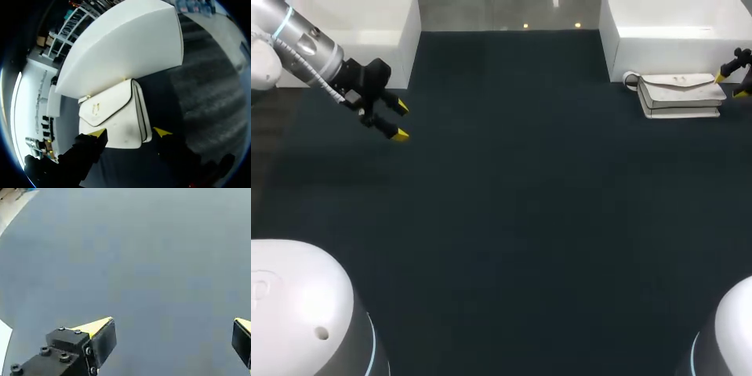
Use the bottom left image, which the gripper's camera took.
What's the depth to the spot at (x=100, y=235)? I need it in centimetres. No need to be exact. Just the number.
36
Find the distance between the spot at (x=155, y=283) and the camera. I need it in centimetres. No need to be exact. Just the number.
27
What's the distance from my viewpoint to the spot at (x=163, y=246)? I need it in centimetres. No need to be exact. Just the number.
31
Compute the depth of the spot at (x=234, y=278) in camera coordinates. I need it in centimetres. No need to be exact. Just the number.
24
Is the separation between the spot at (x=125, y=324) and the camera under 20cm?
no
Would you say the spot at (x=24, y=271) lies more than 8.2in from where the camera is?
yes
